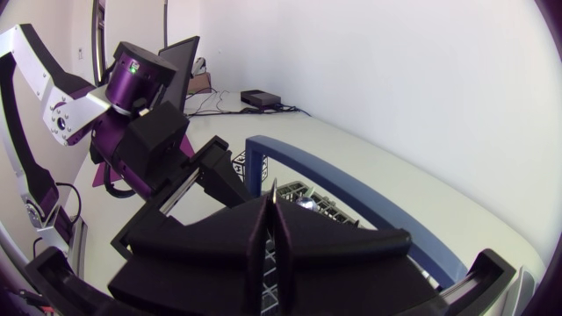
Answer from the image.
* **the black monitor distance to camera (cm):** 77.4
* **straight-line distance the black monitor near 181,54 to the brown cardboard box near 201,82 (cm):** 133.3
